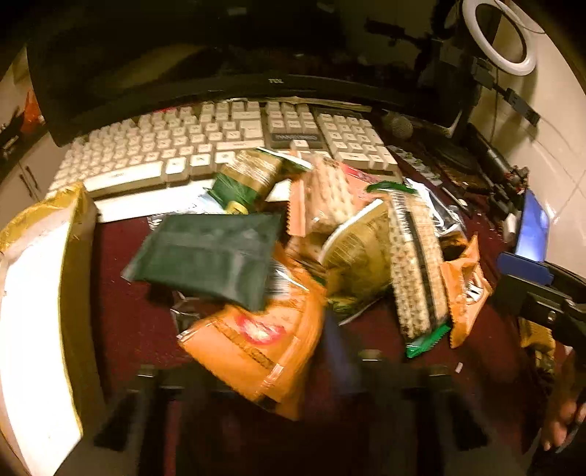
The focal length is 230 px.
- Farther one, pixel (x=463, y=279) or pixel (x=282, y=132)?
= pixel (x=282, y=132)
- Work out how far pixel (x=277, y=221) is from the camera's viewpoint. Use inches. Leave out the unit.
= 4.3
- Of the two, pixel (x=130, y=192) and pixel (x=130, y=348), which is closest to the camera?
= pixel (x=130, y=348)
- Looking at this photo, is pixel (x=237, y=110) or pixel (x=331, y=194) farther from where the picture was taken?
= pixel (x=237, y=110)
